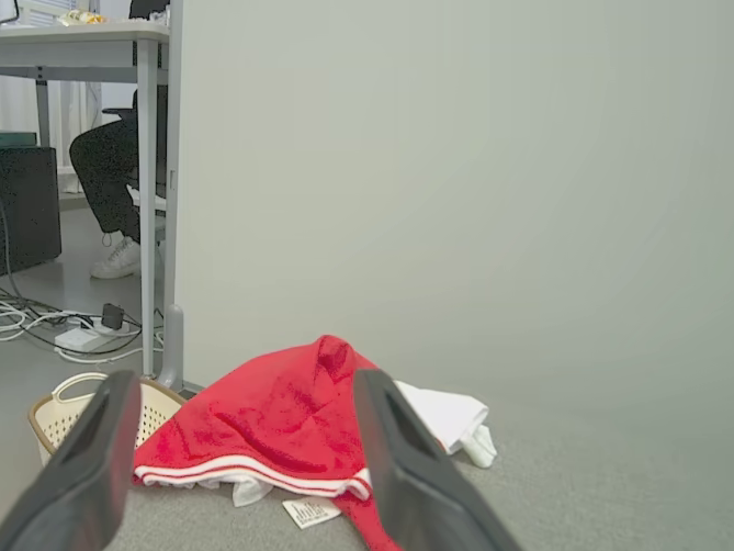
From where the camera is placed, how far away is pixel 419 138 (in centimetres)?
85.6

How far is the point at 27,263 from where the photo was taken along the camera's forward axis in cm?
161.6

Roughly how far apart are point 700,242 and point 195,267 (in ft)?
2.570

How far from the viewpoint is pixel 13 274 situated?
5.228 ft

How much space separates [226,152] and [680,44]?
2.133 feet

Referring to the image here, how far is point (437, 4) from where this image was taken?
0.818 metres

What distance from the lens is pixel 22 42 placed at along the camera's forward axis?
105.6 cm

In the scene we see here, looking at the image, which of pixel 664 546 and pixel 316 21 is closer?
pixel 664 546

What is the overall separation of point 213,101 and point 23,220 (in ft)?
3.435

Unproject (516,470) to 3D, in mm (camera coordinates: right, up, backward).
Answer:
(107, -141, -400)

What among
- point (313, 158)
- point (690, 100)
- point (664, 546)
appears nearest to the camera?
point (664, 546)

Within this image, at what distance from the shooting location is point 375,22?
0.843 meters

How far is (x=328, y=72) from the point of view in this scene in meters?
0.874

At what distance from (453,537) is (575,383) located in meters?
0.848

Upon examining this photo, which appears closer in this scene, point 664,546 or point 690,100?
point 664,546

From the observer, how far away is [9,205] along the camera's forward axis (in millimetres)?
1507

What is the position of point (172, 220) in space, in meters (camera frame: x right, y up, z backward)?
(-0.369, 0.110, -0.998)

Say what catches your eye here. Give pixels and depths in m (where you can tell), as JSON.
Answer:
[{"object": "desk", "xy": [147, 177]}, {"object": "garment", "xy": [269, 426], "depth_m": 0.364}]
